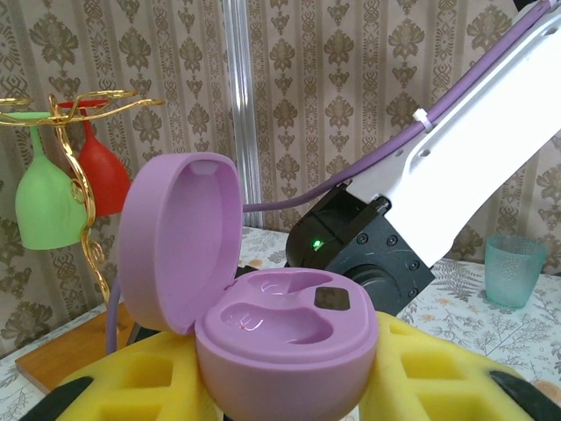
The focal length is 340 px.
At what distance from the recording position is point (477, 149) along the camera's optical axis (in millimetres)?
191

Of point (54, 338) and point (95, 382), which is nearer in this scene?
point (95, 382)

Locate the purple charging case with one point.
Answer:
(280, 342)

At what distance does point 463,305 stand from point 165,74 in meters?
0.691

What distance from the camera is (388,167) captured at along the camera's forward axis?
0.201m

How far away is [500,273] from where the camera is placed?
0.504 metres

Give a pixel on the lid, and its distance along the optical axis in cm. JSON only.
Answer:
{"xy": [180, 237], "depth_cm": 8.3}

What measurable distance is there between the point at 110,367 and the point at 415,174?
167 mm

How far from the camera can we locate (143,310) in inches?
2.50

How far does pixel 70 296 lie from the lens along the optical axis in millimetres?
568

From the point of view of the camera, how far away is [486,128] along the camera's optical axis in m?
0.189

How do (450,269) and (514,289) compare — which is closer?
(514,289)

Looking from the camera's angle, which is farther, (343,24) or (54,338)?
(343,24)

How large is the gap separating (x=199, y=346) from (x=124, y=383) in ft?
0.048

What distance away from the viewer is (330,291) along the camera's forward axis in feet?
0.284

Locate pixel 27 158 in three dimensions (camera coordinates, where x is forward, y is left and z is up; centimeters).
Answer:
(49.5, 37.5, 7.7)

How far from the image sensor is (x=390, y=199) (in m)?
0.183

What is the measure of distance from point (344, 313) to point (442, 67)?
71.4 centimetres

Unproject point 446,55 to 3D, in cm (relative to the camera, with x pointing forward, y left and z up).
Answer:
(64.3, -31.0, 29.5)
